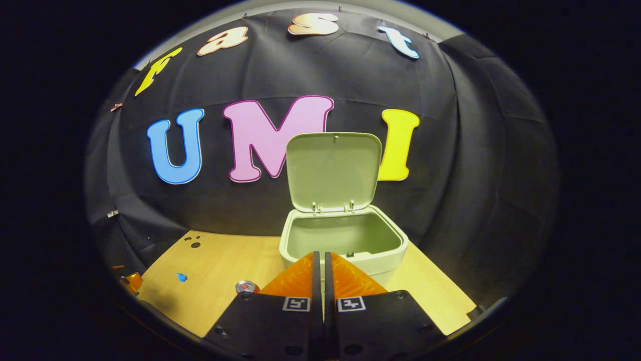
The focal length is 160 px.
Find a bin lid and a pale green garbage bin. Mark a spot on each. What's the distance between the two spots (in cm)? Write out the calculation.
Bin lid: at (332, 157), depth ≈ 32.6 cm
Pale green garbage bin: at (334, 222), depth ≈ 35.2 cm
Gap across the image ≈ 16.0 cm
Depth gap = 35.2 − 32.6 = 2.6 cm
Total distance = √(gap across the image² + depth gap²) = √(16.0² + 2.6²) = 16.2 cm
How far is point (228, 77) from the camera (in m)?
0.35
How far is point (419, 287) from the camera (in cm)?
31.2
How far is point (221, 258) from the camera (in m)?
0.49
